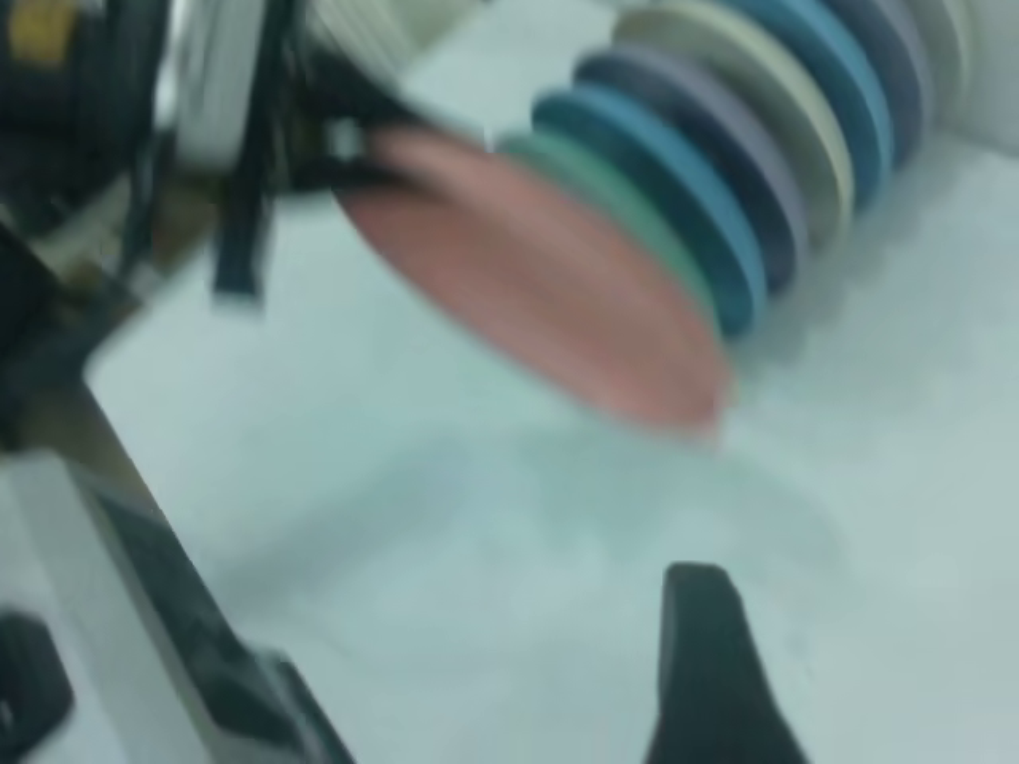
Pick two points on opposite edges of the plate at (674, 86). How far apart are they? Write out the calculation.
Physical span ≈ 14.9 cm
Edges: (619, 47), (804, 249)
Apparent span = √((804 − 619)² + (249 − 47)²) = 274 px
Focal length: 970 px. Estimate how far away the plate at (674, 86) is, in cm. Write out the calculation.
Depth = focal length × physical span ÷ apparent span = 970 × 14.9 ÷ 274 = 52.7 cm
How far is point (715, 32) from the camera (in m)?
0.513
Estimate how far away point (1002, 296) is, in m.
0.580
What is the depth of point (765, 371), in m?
0.626
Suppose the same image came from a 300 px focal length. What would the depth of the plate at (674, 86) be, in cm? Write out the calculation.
Depth = focal length × physical span ÷ apparent span = 300 × 14.9 ÷ 274 = 16.3 cm
